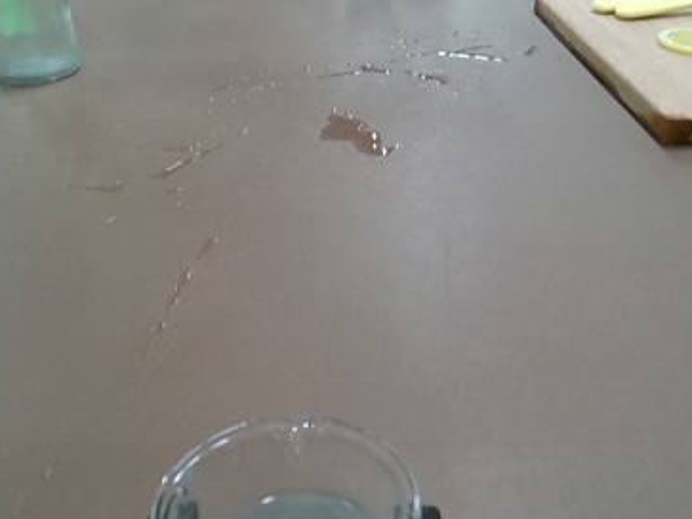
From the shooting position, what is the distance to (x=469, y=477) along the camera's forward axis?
0.241m

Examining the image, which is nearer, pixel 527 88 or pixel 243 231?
pixel 243 231

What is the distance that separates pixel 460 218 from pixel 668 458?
0.174 m

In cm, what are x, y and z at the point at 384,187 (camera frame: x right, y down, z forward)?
(2.1, -4.0, 41.7)

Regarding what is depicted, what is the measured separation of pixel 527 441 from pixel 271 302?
12.9 centimetres

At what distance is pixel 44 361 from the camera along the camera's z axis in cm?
29.7

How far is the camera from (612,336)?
0.984 ft

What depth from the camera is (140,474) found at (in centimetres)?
24.5

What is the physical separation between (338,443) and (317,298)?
0.577 ft

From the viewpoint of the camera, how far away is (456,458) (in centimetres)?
24.7

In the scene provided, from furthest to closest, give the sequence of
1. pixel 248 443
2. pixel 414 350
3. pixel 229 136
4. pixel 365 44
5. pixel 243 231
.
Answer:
pixel 365 44
pixel 229 136
pixel 243 231
pixel 414 350
pixel 248 443

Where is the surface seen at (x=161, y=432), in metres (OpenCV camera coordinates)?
(-0.066, 0.062, 0.262)

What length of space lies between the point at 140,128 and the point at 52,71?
142 millimetres

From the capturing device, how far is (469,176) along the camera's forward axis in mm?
428

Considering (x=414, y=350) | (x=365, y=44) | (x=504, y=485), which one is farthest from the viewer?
(x=365, y=44)

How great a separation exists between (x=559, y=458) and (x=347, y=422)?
7.3 centimetres

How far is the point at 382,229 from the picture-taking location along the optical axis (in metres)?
0.378

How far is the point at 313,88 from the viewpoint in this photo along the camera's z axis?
21.97 inches

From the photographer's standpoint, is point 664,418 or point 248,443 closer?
point 248,443

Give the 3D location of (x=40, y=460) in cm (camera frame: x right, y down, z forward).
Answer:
(-10.5, 6.9, 25.2)

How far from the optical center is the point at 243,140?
481 mm

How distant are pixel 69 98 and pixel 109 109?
4.4 centimetres

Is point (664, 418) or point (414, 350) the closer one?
point (664, 418)
